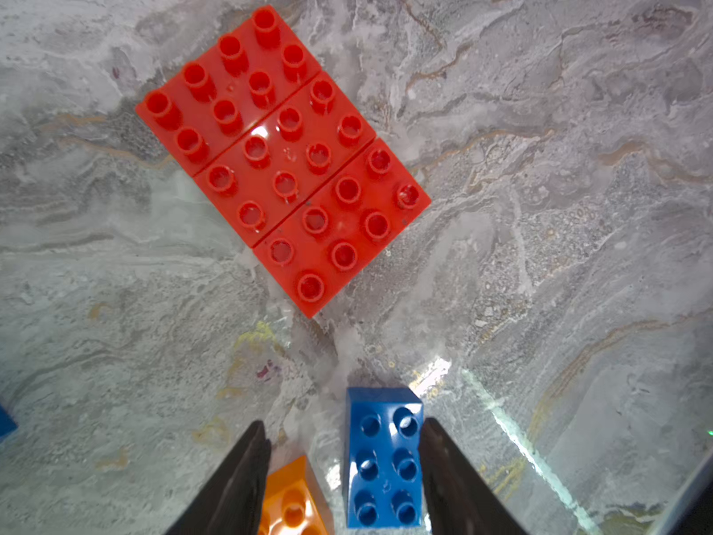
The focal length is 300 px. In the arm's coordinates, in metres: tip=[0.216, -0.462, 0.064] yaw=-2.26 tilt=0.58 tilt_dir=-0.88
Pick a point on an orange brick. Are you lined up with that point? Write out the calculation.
Orange brick: pixel (292, 500)
Where the gripper would land: (332, 384)
Error right in the image ≈ -0.019 m
Error up in the image ≈ -0.039 m
Image right, in the arm's axes = (cos(yaw), sin(yaw)) = (cos(-2.26), sin(-2.26)) = (-0.636, -0.772)
Image up, in the arm's axes = (-sin(yaw), cos(yaw)) = (0.772, -0.636)
Move = error right × image right + error up × image up = -0.019 × (-0.636, -0.772) + (-0.039) × (0.772, -0.636) = (-0.018, 0.039) m
Target = tip + move = (0.216, -0.462) + (-0.018, 0.039) = (0.198, -0.423) m
Distance to move = √((-0.018)² + 0.039²) = 0.043 m
Lined up (within 0.02 m)? 0.043 ≥ 0.02, so no
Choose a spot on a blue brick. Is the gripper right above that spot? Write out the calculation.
Blue brick: pixel (383, 458)
Where the gripper would land: (332, 384)
Error right in the image ≈ 0.020 m
Error up in the image ≈ -0.025 m
Image right, in the arm's axes = (cos(yaw), sin(yaw)) = (cos(-2.26), sin(-2.26)) = (-0.636, -0.772)
Image up, in the arm's axes = (-sin(yaw), cos(yaw)) = (0.772, -0.636)
Move = error right × image right + error up × image up = 0.020 × (-0.636, -0.772) + (-0.025) × (0.772, -0.636) = (-0.032, 0.000) m
Target = tip + move = (0.216, -0.462) + (-0.032, 0.000) = (0.184, -0.462) m
Distance to move = √((-0.032)² + 0.000²) = 0.032 m
Lined up (within 0.02 m)? 0.032 ≥ 0.02, so no
